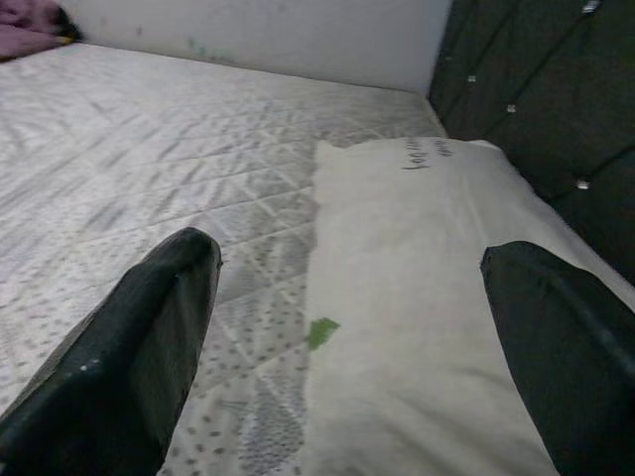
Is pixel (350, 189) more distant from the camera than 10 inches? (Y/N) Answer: Y.
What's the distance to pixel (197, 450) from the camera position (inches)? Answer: 14.3
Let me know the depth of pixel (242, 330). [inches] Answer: 18.9
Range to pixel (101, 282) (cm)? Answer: 51.2
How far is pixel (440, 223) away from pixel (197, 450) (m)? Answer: 0.318
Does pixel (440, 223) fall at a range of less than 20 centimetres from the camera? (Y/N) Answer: N.
